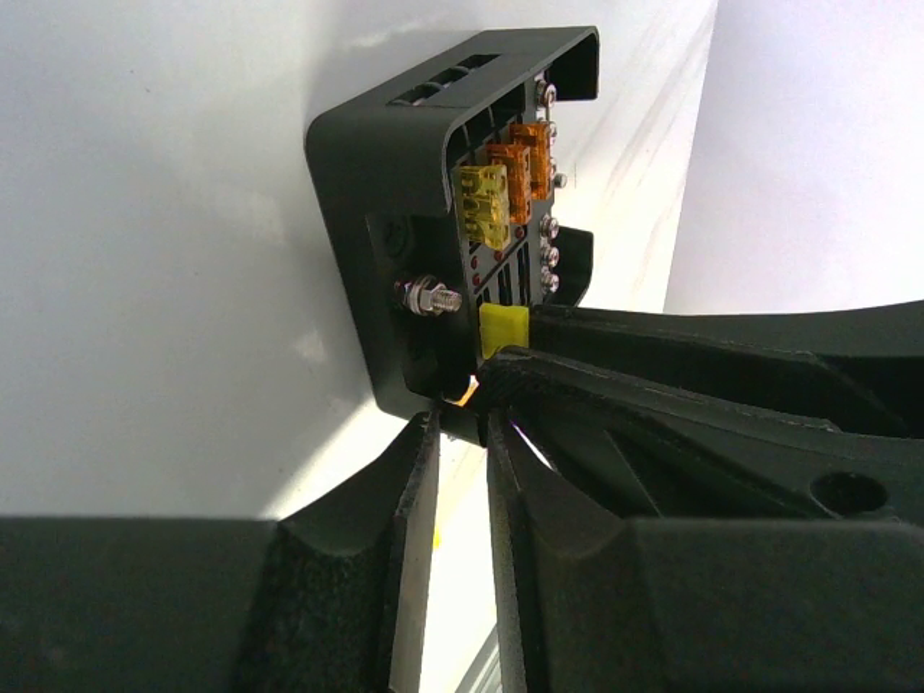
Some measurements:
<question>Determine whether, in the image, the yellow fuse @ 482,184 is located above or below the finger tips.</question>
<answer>above</answer>
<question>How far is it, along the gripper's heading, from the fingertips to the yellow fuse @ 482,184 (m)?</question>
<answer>about 0.02m</answer>
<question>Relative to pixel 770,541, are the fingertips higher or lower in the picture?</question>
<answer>higher</answer>
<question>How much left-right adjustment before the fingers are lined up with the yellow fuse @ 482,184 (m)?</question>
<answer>right 0.01m</answer>
